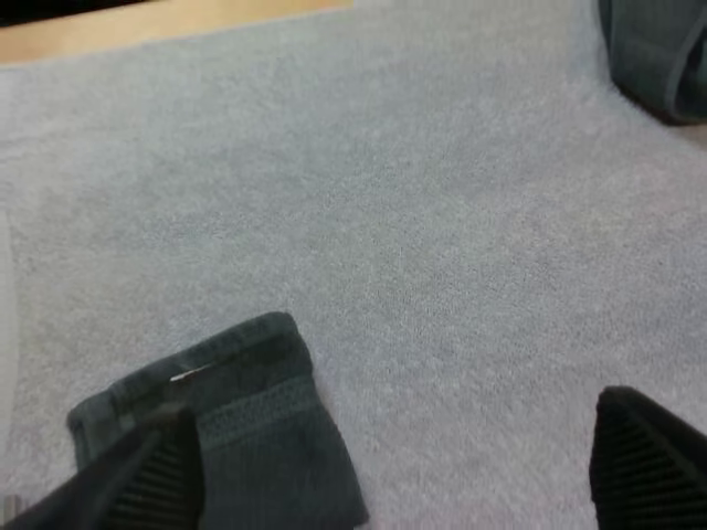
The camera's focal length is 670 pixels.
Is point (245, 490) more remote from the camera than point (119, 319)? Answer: no
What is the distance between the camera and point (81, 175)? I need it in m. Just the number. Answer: 0.529
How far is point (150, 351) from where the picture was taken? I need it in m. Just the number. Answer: 0.451
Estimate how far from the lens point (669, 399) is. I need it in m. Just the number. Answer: 0.427
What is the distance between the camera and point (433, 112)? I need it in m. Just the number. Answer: 0.557
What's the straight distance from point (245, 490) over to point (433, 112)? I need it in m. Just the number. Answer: 0.333
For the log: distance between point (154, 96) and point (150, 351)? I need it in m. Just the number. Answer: 0.238
